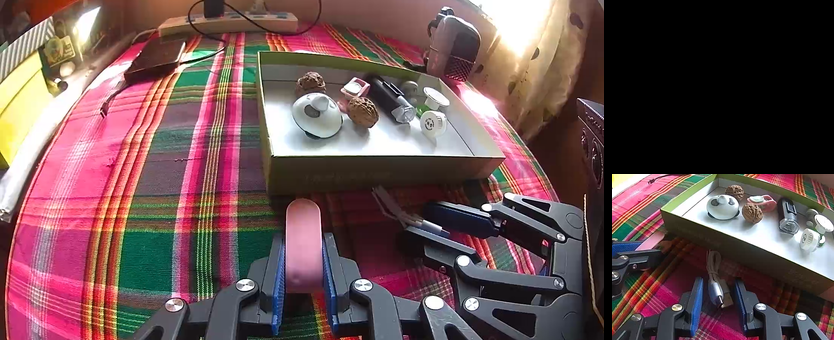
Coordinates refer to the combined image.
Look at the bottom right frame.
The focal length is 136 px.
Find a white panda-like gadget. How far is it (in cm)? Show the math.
Position in the image: (723, 207)
Endpoints: (706, 209), (738, 205)
Size in pixels = √((738 - 706)² + (209 - 205)²) = 32 px
Actual size ≈ 4.5 cm
Depth = focal length · actual size / size in pixels = 136 · 4.5 / 32 = 19.1 cm
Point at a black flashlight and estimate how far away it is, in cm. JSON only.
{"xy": [787, 216], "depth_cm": 16.1}
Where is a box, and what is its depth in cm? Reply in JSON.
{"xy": [784, 273], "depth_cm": 11.4}
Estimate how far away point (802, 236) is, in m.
0.15
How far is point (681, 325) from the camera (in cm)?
6.4
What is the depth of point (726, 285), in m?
0.12
